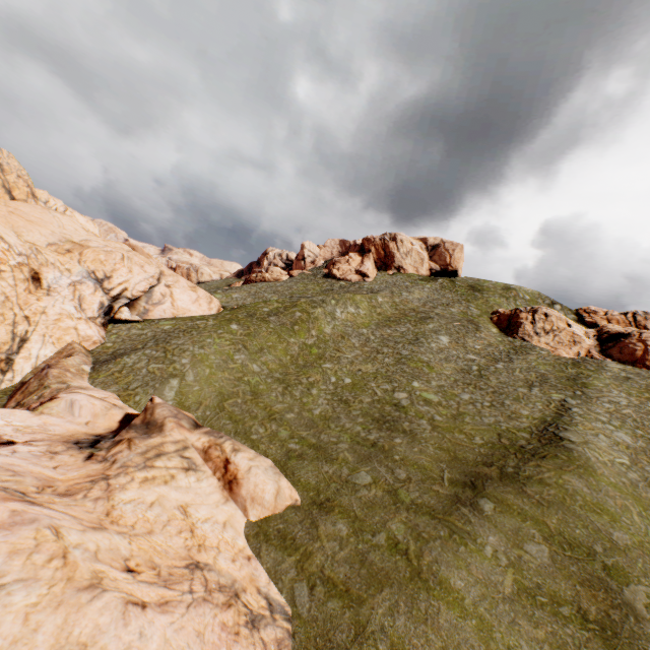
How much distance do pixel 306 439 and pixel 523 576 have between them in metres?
14.1

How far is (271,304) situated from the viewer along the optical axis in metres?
47.2

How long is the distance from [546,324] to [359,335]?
30360 millimetres

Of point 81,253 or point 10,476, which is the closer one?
point 10,476

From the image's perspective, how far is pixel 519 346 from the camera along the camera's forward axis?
46.1 m

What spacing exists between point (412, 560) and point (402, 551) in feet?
1.74

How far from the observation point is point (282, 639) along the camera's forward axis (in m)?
10.4

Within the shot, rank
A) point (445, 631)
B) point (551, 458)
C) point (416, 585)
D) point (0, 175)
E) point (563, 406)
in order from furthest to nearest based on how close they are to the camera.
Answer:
point (0, 175), point (563, 406), point (551, 458), point (416, 585), point (445, 631)

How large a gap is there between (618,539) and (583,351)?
3680cm

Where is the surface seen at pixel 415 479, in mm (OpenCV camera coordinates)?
(5353, 9122, 19141)

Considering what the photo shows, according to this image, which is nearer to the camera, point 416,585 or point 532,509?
point 416,585

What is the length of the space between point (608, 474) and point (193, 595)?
2311 cm

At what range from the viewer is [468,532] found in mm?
15195

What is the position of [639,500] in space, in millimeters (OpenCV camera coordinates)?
(17319, 9653, 17906)

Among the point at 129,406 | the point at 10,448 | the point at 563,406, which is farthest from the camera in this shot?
the point at 563,406

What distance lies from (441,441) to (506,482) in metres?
5.37

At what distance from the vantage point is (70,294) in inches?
1233

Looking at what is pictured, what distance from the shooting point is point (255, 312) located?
1706 inches

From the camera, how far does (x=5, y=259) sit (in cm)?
2442

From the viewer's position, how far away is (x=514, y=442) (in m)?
23.3

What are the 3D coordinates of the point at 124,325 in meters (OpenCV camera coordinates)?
(-22.10, 0.06, 35.81)

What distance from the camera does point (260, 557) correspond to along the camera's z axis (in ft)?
44.7

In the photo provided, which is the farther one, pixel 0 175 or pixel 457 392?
pixel 0 175
